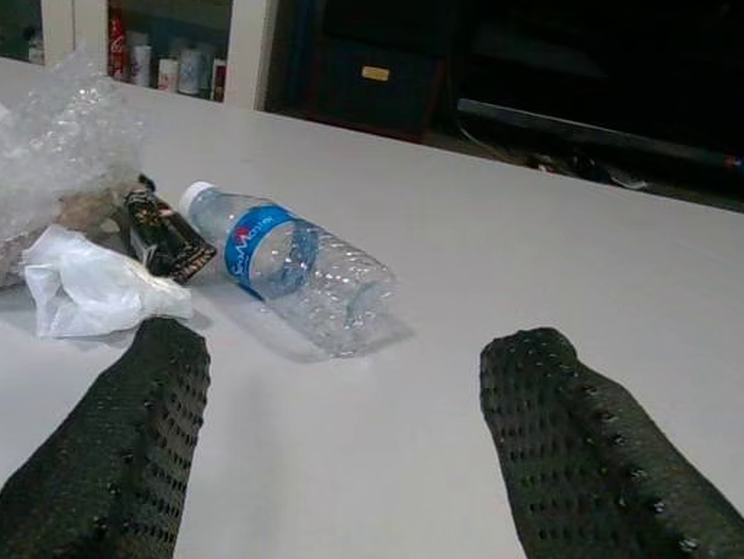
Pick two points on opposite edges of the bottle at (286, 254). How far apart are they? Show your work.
Real size ≈ 5.0 cm
Edges: (259, 296), (309, 222)
Apparent size = √((309 − 259)² + (296 − 222)²) = 89 px
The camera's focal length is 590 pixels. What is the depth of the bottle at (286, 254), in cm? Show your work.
Distance = focal length × real size ÷ apparent size = 590 × 5.0 ÷ 89 = 33.1 cm
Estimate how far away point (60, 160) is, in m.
0.269
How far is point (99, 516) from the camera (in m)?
0.058
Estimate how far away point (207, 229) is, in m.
0.351
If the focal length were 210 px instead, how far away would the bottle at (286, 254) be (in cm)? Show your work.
Distance = focal length × real size ÷ apparent size = 210 × 5.0 ÷ 89 = 11.8 cm
